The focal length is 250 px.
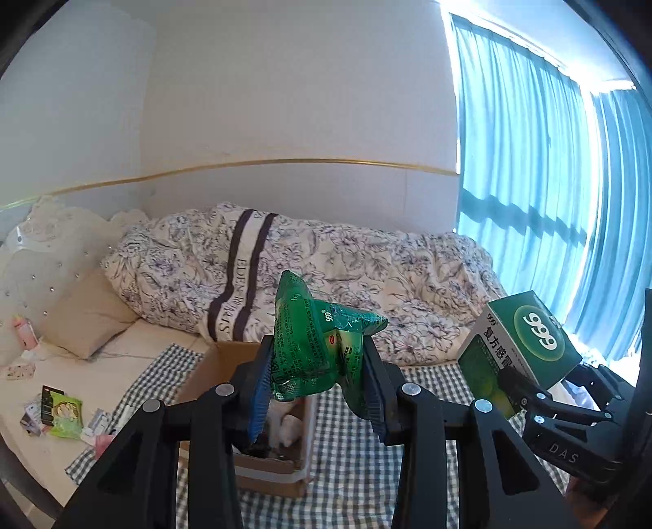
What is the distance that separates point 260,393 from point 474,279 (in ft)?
2.873

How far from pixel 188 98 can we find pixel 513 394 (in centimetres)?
189.9

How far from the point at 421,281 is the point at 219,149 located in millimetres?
1309

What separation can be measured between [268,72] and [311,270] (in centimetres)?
123.4

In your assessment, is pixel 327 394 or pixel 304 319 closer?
pixel 304 319

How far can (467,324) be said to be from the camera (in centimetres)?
64.6

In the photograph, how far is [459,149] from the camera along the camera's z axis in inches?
45.26

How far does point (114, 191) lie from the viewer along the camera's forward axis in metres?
1.143

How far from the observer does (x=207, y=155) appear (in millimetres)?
1295

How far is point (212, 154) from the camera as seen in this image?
129.3cm

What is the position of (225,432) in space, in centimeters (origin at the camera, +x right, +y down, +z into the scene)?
(-2.7, 4.6, 6.1)

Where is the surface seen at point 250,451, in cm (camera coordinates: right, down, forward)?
(-12.1, 32.1, 37.6)

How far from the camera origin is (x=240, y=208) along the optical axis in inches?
40.07

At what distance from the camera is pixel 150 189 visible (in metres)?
1.385

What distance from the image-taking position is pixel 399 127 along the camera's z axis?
1140 mm

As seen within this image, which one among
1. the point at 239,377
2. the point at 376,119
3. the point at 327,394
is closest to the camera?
the point at 239,377

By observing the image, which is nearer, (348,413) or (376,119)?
(348,413)

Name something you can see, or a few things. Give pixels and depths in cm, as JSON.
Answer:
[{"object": "bed", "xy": [135, 346], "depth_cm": 66.8}, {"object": "checked cloth", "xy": [351, 468], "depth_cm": 37.2}, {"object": "green sachet", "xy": [314, 346], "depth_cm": 10.1}]
